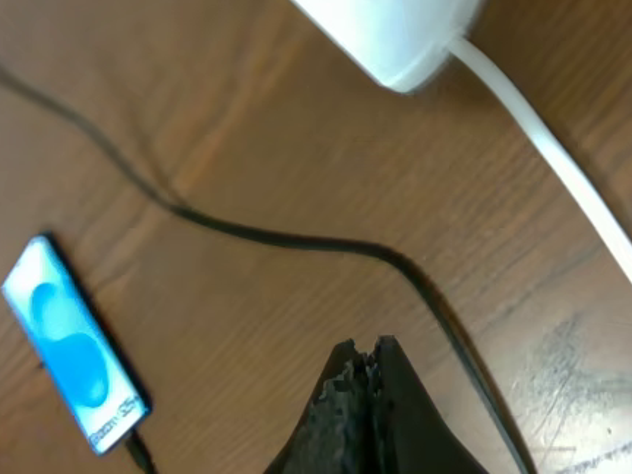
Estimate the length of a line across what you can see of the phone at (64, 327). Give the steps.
Actual size ≈ 15.1 cm
Opposite edges: (22, 254), (125, 433)
Size in pixels = sqrt((125 - 22)^2 + (433 - 254)^2) = 207 px
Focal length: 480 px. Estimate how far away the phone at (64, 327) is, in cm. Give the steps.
Depth = focal length * actual size / size in pixels = 480 * 15.1 / 207 = 35.0 cm
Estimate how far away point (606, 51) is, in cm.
17.9
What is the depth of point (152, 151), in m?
0.294
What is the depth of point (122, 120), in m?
0.304
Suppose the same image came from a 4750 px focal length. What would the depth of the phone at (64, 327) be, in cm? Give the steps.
Depth = focal length * actual size / size in pixels = 4750 * 15.1 / 207 = 346.5 cm
